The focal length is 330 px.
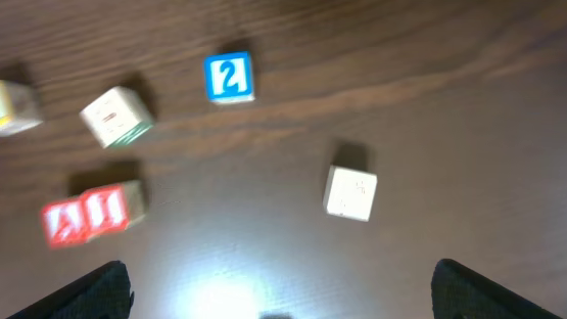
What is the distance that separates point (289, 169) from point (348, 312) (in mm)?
124

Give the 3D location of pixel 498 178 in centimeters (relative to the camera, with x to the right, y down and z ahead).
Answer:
(16.5, 1.5, 25.7)

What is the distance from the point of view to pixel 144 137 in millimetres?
256

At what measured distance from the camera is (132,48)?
252mm

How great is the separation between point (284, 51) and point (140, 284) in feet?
0.711

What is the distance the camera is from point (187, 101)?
0.254 m

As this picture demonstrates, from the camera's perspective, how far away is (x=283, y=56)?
9.94 inches

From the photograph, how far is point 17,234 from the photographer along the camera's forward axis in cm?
26.0

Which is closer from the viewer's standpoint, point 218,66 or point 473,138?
point 218,66

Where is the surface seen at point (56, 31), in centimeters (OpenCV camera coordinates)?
(-17.6, -9.9, 25.2)

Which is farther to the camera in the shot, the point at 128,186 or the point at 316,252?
the point at 316,252

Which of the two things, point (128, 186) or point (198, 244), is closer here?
point (128, 186)

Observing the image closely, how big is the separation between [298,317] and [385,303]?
0.230 ft

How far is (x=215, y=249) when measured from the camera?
26.1 cm

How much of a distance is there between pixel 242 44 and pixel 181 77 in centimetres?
5.3

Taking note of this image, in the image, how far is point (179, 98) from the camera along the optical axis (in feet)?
0.834

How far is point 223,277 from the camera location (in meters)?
0.262

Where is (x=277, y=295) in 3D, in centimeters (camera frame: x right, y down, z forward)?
(-0.5, 10.9, 26.3)

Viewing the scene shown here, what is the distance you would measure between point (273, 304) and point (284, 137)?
0.436 feet

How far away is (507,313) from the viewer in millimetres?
65

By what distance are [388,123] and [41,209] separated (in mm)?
283
